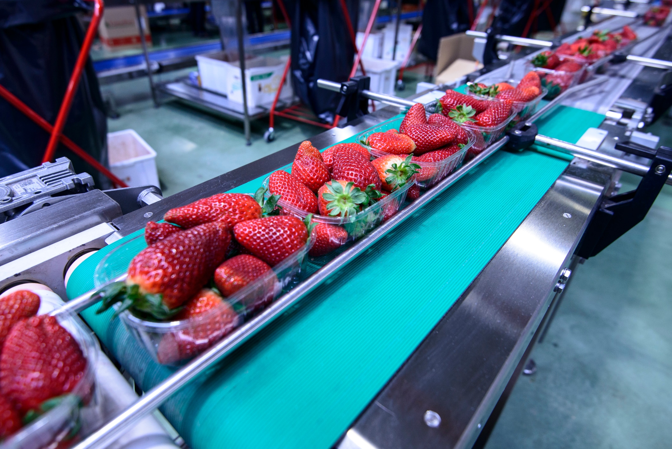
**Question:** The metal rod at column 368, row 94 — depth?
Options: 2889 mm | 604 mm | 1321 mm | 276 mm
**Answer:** 604 mm

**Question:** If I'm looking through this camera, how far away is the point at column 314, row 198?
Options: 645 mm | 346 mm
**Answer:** 346 mm

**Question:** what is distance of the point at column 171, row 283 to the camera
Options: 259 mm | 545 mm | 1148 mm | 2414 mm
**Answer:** 259 mm

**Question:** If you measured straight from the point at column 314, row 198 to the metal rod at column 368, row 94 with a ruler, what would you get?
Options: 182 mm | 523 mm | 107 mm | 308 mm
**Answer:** 308 mm

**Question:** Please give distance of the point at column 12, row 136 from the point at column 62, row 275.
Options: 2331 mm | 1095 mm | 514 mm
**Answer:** 514 mm

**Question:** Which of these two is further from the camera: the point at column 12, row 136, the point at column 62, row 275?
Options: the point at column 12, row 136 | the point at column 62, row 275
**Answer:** the point at column 12, row 136

